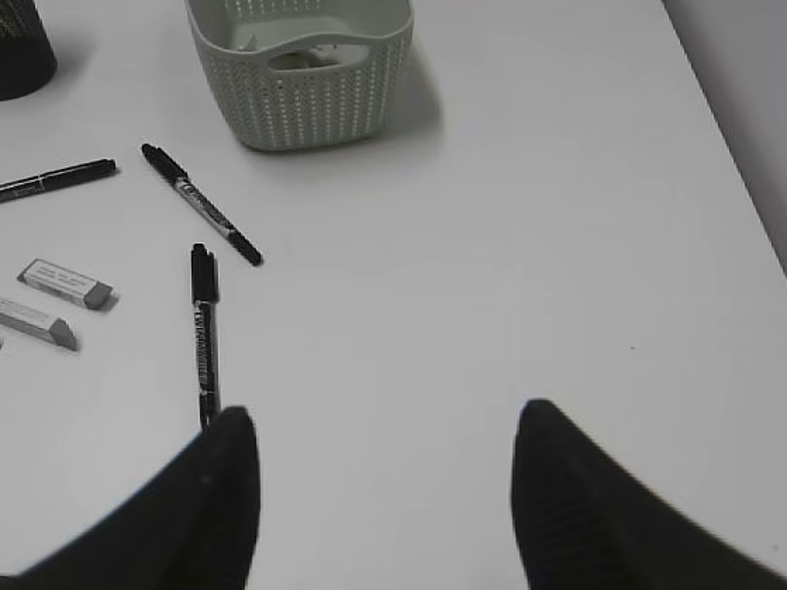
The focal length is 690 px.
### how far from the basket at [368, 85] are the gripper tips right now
398 millimeters

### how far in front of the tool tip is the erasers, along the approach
297 millimeters

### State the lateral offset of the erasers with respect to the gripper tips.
191 millimeters to the left

